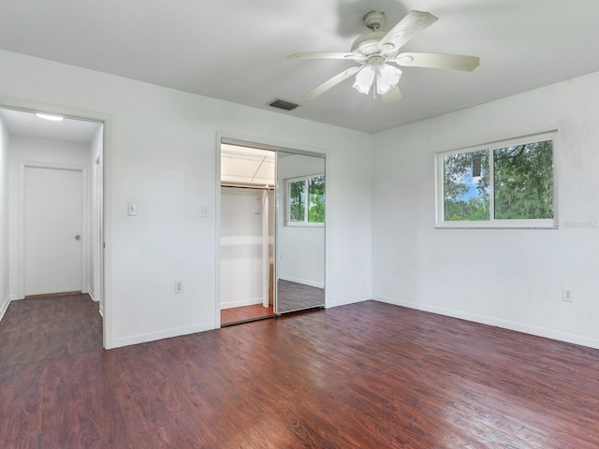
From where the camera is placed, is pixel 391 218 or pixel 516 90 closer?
pixel 516 90

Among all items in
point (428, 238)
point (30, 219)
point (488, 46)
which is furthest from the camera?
point (30, 219)

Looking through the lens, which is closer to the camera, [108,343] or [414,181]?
[108,343]

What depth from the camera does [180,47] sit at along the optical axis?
2.53 metres

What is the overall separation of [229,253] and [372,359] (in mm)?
2358

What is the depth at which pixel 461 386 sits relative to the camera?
7.54 feet

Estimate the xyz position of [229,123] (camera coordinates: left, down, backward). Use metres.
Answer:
(0.77, -1.12, -3.68)

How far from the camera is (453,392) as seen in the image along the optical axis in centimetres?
222

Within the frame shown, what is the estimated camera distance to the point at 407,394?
7.20ft

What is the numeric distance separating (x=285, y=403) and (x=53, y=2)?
2.83 m

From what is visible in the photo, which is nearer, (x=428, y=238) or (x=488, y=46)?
(x=488, y=46)

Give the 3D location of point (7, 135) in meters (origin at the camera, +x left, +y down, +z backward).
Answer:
(4.11, -1.26, -4.70)

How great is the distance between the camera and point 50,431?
1.80 m

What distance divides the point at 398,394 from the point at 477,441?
55 cm

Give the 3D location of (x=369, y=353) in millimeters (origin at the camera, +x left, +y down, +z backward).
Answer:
(-609, 1124, -2912)

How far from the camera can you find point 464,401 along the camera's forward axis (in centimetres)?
211

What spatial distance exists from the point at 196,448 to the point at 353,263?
3.42 metres

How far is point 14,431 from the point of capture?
70.6 inches

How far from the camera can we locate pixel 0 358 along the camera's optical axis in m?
2.76

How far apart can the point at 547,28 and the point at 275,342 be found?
3.24 metres

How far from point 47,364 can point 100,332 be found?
84 centimetres

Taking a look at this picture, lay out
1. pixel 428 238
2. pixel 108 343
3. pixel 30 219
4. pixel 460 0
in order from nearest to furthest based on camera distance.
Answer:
pixel 460 0 < pixel 108 343 < pixel 428 238 < pixel 30 219

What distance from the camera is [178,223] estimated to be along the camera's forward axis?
11.0 ft
